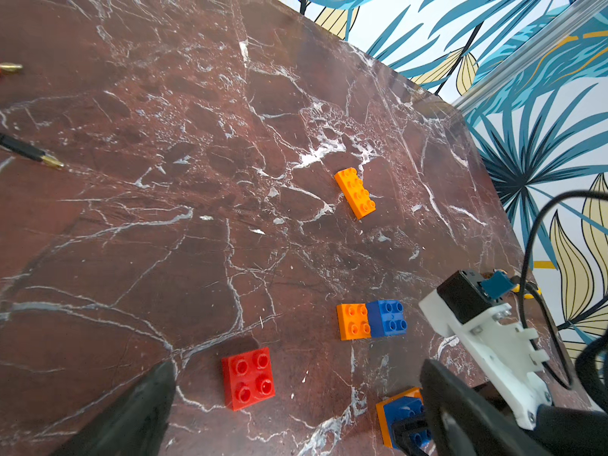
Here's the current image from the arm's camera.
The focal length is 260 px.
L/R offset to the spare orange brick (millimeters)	right: 78
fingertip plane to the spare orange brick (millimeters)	257
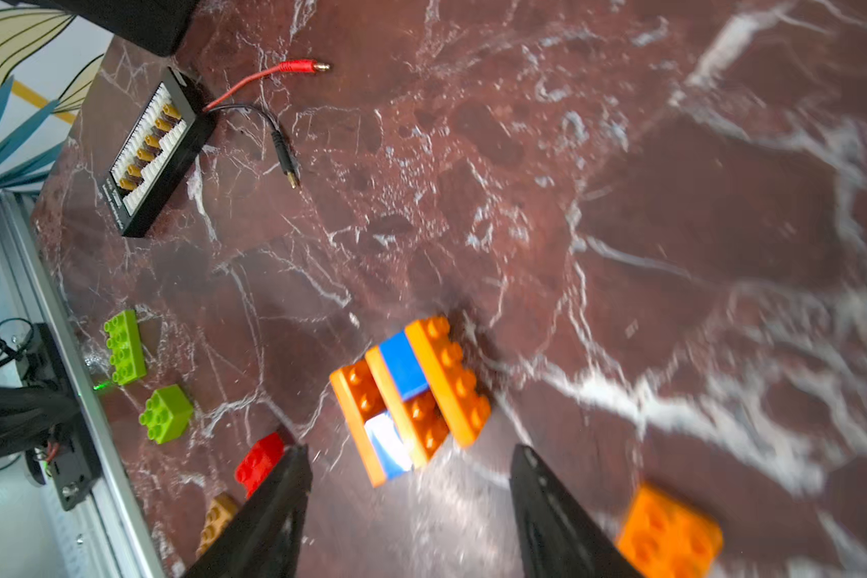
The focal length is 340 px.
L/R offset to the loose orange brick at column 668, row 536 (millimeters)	right: 117
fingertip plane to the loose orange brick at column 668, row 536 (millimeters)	26
